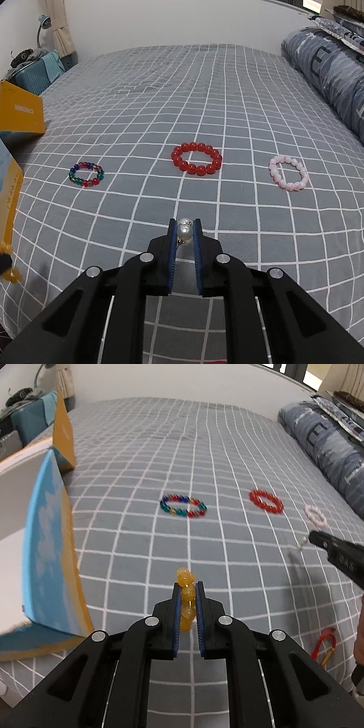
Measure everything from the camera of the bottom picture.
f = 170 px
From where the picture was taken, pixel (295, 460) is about 56.6 cm away.
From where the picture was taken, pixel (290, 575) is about 22.1 cm away.
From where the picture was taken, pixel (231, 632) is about 6.4 cm away.
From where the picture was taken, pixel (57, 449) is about 18.1 cm away.
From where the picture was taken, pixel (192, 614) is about 11.1 cm away.
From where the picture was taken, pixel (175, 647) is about 6.2 cm away.
